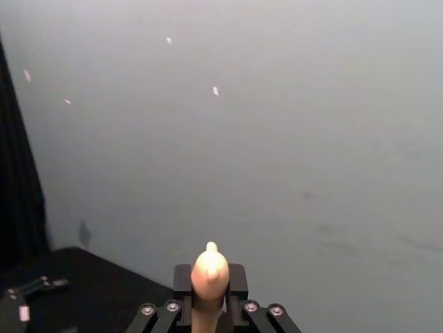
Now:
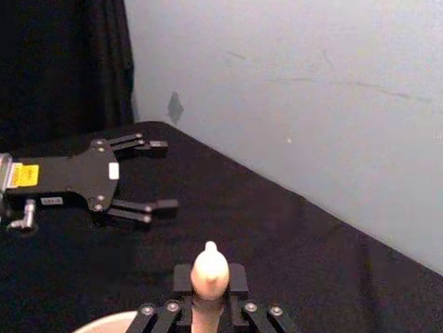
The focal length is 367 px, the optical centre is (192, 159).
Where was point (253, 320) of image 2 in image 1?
on the gripper
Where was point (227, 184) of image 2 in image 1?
[131, 298]
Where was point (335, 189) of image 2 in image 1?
hidden
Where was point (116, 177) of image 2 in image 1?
[26, 318]
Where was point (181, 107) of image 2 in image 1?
[89, 233]
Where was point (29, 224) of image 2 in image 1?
out of view
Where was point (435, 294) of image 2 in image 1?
out of view
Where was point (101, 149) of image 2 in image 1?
[13, 296]
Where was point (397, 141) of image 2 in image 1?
[238, 245]
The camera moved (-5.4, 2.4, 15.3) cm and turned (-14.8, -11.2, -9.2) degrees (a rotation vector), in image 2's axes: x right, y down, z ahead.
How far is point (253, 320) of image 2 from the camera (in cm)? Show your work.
Same point in image 1: it moves with the camera, so can't triangulate
Estimated depth ≈ 12.7 cm
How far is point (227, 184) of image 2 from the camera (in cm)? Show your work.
Same point in image 1: (131, 298)
Lens distortion: small
Without the rotation = (131, 298) rotated by (14.8, 11.2, 9.2) degrees = (192, 191)
Parallax in x = 192 − 227 = -35 px
Pixels from centre = 192 − 192 = 0 px
Depth = (focal length × move right − pixels from centre × move ahead) / parallax = (367 × (-5.4) − 0 × 15.3) / (-35) = (-1981.8 − 0) / (-35) = -1981.8 / (-35) = 56.6 cm
